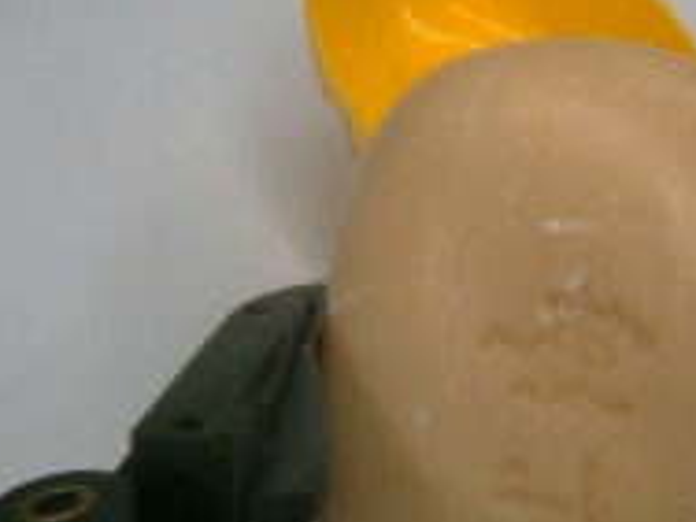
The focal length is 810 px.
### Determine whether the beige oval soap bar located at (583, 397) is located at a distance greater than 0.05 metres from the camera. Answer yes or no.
yes

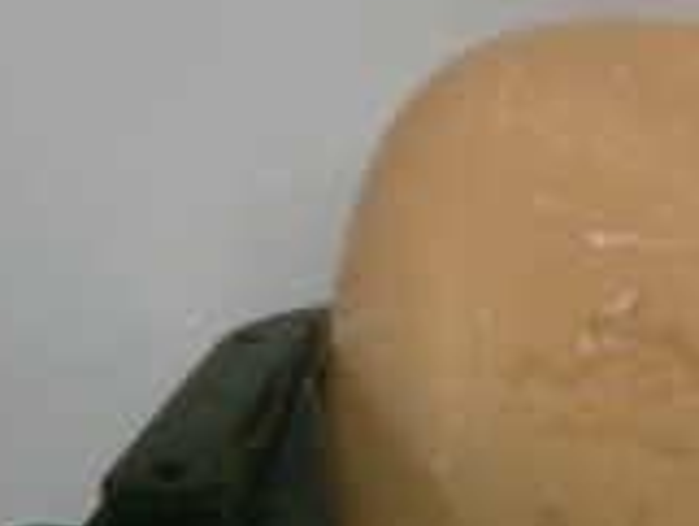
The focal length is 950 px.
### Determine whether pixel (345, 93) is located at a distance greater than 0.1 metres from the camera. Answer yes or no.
yes

